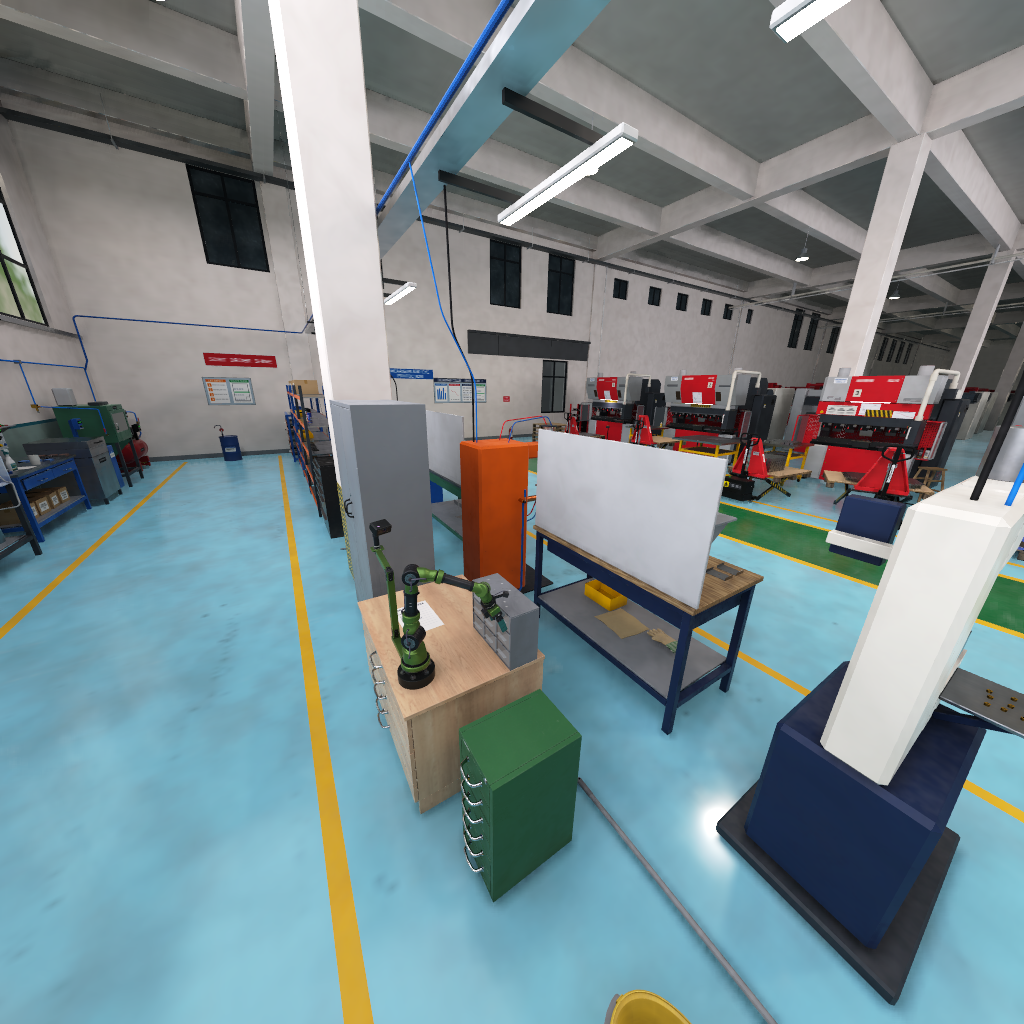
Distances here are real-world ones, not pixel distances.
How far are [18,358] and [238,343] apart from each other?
13.621ft

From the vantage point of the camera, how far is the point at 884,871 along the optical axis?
1198mm

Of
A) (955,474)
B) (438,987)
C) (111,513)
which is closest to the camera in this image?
(438,987)

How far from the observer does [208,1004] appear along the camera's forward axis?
1.190 meters

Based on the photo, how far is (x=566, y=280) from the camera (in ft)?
46.720

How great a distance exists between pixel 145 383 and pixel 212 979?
470.36 inches

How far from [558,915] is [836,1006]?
911 millimetres

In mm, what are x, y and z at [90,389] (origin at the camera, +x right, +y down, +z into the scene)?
(-9454, -2748, 8239)

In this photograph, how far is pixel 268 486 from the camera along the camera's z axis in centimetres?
724.8

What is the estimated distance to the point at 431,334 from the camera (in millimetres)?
12073

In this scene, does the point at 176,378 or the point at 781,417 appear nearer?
the point at 176,378

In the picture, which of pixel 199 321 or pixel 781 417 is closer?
pixel 199 321

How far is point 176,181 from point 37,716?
11588 mm

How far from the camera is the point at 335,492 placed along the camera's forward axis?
4682mm

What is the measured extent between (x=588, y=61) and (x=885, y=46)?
15.310ft

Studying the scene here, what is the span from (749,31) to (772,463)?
7025 millimetres

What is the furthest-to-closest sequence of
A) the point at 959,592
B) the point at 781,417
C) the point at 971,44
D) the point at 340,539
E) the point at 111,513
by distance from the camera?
the point at 781,417
the point at 971,44
the point at 111,513
the point at 340,539
the point at 959,592

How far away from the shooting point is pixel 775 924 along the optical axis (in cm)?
138.6

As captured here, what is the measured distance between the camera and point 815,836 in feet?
4.461

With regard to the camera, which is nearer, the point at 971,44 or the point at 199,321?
the point at 971,44

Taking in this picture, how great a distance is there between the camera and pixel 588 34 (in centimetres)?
606.3

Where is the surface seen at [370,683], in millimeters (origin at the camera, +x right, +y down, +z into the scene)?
(-956, 1159, 2482)

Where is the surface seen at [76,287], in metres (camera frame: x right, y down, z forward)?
(-9.421, -4.856, 7.945)
